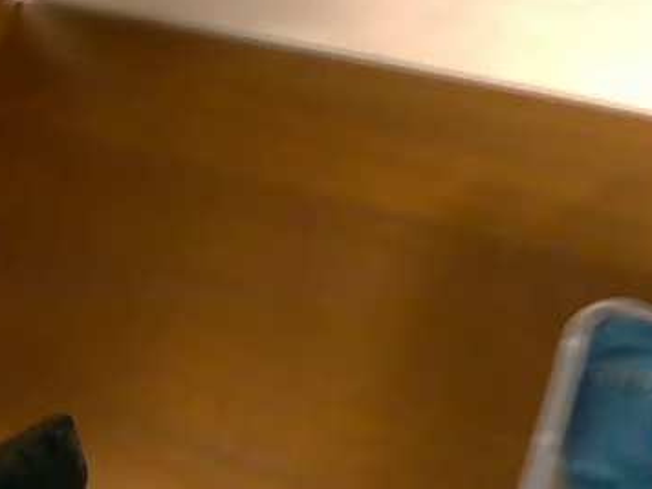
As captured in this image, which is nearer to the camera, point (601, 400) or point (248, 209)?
point (601, 400)

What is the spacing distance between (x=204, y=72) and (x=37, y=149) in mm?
187

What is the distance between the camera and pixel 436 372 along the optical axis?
47.4cm

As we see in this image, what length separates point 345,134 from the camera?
0.57m

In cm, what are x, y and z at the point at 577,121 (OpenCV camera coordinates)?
(23.4, -11.4, 53.1)

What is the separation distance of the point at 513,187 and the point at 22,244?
0.47 m

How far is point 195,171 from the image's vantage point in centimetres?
58.7

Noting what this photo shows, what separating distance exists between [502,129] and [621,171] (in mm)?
112

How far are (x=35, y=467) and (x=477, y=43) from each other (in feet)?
1.68

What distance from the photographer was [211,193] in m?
0.57

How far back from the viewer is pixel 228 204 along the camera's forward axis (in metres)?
0.57

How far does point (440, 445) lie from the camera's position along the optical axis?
453 millimetres

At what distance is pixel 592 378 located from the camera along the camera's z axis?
314 mm

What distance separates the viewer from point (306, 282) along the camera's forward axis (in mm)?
524

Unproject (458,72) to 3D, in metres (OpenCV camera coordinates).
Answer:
(0.130, -0.168, 0.567)

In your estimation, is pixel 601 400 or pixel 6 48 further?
pixel 6 48

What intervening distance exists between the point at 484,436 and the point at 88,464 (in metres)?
0.32

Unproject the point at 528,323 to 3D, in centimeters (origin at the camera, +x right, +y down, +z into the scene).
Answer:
(16.5, 6.4, 47.4)

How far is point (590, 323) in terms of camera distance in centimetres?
32.7

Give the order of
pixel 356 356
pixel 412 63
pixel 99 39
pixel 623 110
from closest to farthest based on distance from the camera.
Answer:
pixel 356 356
pixel 623 110
pixel 412 63
pixel 99 39

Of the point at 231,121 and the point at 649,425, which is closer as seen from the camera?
the point at 649,425

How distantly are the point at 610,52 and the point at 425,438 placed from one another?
1.142 feet

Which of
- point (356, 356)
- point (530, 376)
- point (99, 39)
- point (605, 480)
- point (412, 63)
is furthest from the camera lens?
point (99, 39)
